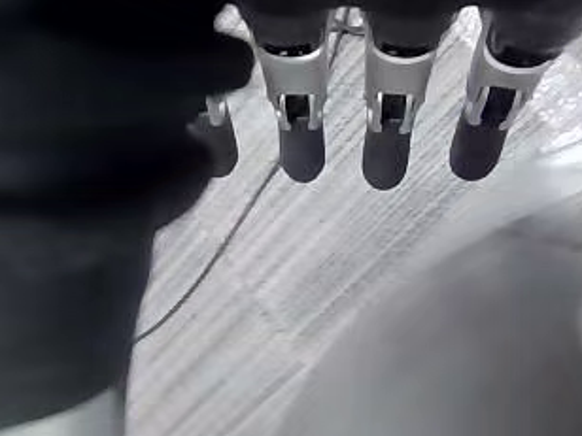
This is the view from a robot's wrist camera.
In camera coordinates, the spot at pixel column 562, row 83 has a depth of 59 centimetres.
Measured in 3D, the distance from the spot at pixel column 206, row 214 to the spot at pixel column 38, row 301 is 77 centimetres.
In camera coordinates, the spot at pixel column 38, row 301 has a depth of 6 centimetres.
The picture puts the spot at pixel column 206, row 214 at a depth of 83 centimetres.
The segment joining the spot at pixel column 48, row 421 and the spot at pixel column 562, row 83 has a length of 62 centimetres.
Depth-wise, the spot at pixel column 205, row 308 exceeds the spot at pixel column 48, row 421 by 77 centimetres.
